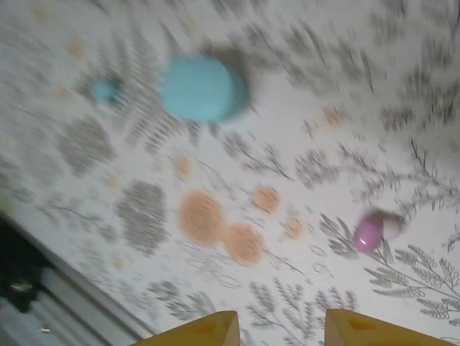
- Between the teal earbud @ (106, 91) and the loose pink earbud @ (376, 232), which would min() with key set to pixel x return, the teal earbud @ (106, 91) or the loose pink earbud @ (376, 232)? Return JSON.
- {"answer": "the teal earbud"}
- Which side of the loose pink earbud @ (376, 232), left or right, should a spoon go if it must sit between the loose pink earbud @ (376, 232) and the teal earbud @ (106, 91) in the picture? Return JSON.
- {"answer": "left"}
